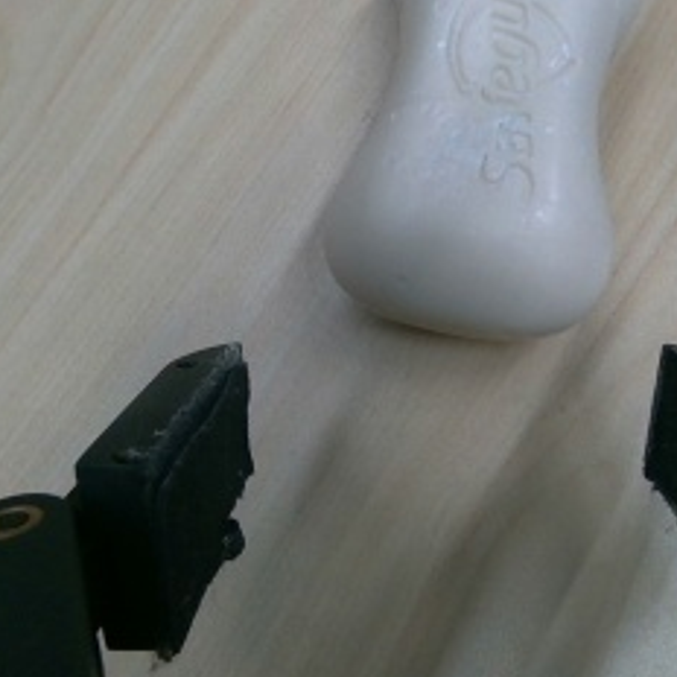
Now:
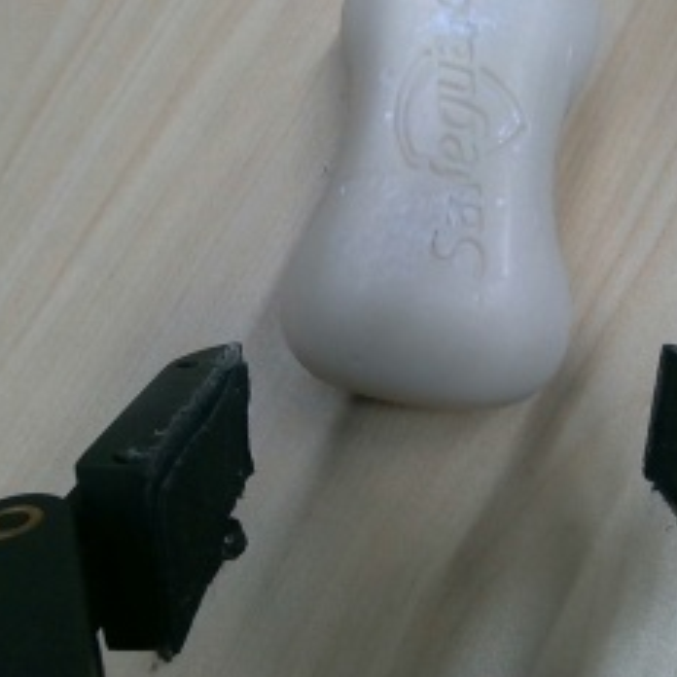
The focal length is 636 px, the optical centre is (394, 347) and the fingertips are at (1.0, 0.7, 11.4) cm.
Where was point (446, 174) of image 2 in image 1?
[497, 102]
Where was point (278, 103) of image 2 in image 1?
[323, 46]
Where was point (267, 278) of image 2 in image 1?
[307, 214]
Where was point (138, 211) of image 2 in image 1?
[181, 146]
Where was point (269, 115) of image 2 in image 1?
[314, 57]
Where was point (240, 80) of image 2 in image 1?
[286, 22]
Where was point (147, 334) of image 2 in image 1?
[184, 267]
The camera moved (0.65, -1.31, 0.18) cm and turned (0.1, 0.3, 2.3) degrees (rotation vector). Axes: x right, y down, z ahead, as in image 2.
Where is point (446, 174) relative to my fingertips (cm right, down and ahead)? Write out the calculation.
Match in image 1: (497, 102)
Lens distortion: small
Without the rotation = (497, 102) rotated by (-0.1, -0.3, -2.3) degrees = (484, 100)
Disparity in y = 100 - 174 = -74 px
Pixels from centre = 100 - 347 = -247 px
Depth = (focal length · move down - pixels from centre · move ahead) / disparity = (636 · (-1.31) - (-247) · 0.18) / (-74) = (-833.16 - (-44.46)) / (-74) = -788.7 / (-74) = 10.7 cm
Right of the camera = (x - centre x) · depth / focal length = (446 - 394) · 10.7 / 636 = 0.9 cm
Down from the camera = (y - centre y) · depth / focal length = (174 - 347) · 10.7 / 636 = -2.9 cm
From the fingertips = (right, down, depth) - fingertips = (0.9, -2.9, 10.7) - (1.0, 0.7, 11.4) = (-0.1, -3.6, -0.7) cm
Would the fingertips close on that exact spot? no
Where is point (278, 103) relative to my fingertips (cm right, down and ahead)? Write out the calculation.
Match in image 1: (323, 46)
Lens distortion: small
Without the rotation = (323, 46) rotated by (-0.1, -0.3, -2.3) degrees = (308, 50)
Disparity in y = 50 - 103 = -53 px
Pixels from centre = 50 - 347 = -297 px
Depth = (focal length · move down - pixels from centre · move ahead) / disparity = (636 · (-1.31) - (-297) · 0.18) / (-53) = (-833.16 - (-53.46)) / (-53) = -779.7 / (-53) = 14.7 cm
Right of the camera = (x - centre x) · depth / focal length = (278 - 394) · 14.7 / 636 = -2.7 cm
Down from the camera = (y - centre y) · depth / focal length = (103 - 347) · 14.7 / 636 = -5.6 cm
From the fingertips = (right, down, depth) - fingertips = (-2.7, -5.6, 14.7) - (1.0, 0.7, 11.4) = (-3.7, -6.3, 3.3) cm
Would the fingertips close on that exact spot? no
